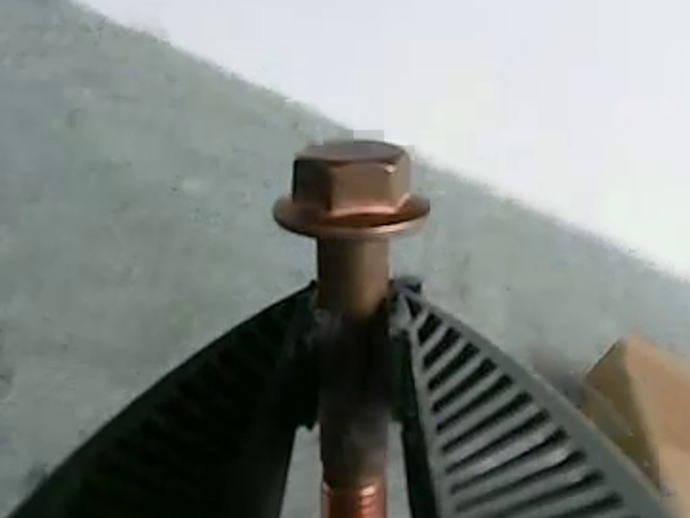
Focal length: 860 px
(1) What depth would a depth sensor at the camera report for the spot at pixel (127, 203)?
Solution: 33.6 cm from the camera.
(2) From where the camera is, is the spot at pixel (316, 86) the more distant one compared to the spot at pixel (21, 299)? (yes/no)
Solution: Yes
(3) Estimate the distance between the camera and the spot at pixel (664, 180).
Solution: It's 54.8 cm away.
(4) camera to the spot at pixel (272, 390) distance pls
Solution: Estimated at 11.1 cm.
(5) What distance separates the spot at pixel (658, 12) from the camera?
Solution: Estimated at 47.0 cm.
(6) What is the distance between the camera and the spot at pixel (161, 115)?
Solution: That's 39.4 cm.
